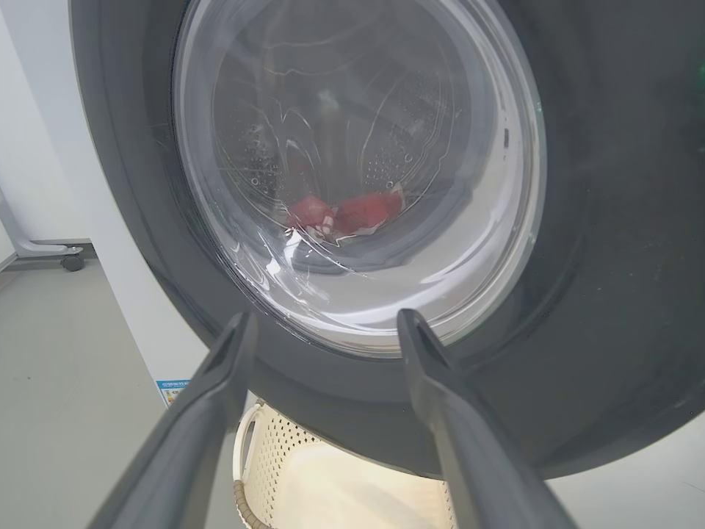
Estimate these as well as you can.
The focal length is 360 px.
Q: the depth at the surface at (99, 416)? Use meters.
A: Maybe 0.498 meters.
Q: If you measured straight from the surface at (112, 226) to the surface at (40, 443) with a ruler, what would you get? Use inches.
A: About 14.3 inches.
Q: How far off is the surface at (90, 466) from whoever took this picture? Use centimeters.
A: Looks like 43.9 centimeters.
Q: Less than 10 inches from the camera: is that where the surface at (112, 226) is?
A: No.
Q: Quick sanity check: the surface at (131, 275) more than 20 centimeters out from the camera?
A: Yes.
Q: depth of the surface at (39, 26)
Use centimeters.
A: It's roughly 26.7 centimeters from the lens.
